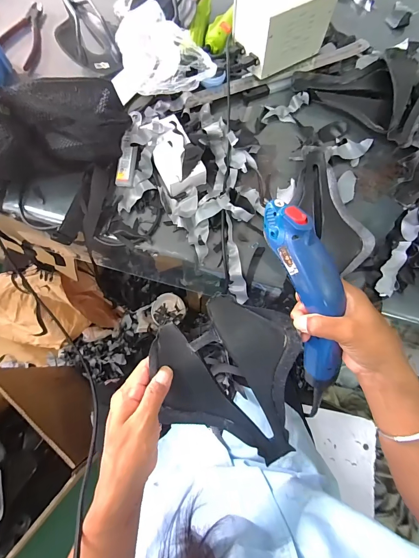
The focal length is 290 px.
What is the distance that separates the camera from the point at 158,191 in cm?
46.3

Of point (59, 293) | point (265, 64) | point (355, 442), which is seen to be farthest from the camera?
point (59, 293)

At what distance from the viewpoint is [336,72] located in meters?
0.534

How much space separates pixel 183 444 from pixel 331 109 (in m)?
0.660

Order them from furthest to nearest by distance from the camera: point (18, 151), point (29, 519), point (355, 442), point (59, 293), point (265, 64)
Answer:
point (59, 293) > point (29, 519) > point (355, 442) > point (265, 64) > point (18, 151)

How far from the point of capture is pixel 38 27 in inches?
22.56

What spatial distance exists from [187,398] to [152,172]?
34.8 cm

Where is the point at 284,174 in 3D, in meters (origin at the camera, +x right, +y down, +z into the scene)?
(0.126, -0.177, 0.491)

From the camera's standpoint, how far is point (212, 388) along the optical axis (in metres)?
0.319

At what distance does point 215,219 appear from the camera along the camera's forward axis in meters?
0.455

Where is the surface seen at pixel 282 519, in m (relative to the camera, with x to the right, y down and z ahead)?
(0.082, 0.270, 0.329)

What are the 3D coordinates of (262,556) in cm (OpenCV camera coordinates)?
(4.9, 25.9, 27.4)

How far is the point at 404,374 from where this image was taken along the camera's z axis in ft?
0.898

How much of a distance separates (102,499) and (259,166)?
0.490 m

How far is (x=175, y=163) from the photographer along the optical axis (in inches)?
17.96

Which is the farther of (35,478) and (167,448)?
(35,478)

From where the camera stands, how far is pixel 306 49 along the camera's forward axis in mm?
535

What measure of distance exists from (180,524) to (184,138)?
19.52 inches

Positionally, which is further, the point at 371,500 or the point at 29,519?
the point at 29,519

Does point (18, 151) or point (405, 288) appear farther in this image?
point (405, 288)

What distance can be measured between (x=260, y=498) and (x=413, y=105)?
2.197 feet

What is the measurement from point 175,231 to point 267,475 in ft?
1.210

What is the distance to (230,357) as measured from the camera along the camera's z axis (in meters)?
0.320
